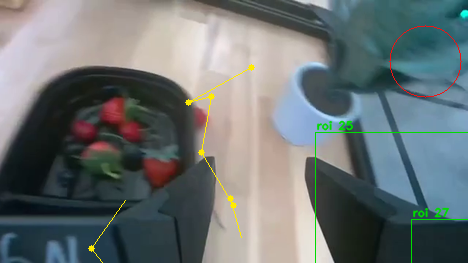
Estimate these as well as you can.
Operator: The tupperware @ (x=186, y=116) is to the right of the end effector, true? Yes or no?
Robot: No
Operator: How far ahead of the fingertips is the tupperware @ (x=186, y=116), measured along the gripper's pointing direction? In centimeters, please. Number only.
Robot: 15.0
